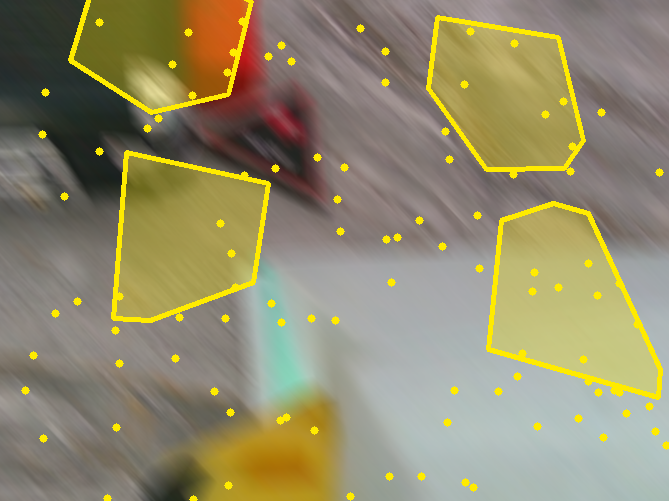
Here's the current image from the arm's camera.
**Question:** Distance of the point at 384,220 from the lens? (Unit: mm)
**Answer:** 212 mm

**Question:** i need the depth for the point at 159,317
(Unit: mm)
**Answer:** 171 mm

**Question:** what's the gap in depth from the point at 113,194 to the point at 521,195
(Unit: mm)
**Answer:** 56 mm

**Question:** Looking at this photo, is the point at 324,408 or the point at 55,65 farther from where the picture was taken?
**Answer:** the point at 55,65

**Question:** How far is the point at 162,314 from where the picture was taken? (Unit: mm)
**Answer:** 171 mm

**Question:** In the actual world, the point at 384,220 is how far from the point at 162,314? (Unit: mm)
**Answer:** 108 mm

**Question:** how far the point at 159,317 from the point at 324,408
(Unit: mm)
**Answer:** 113 mm

